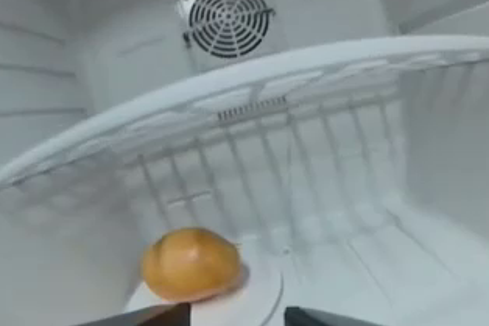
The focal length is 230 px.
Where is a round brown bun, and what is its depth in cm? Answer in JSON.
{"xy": [190, 264], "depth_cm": 17.9}
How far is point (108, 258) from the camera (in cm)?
21.9
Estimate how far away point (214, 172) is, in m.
0.274
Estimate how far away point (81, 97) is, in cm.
22.4
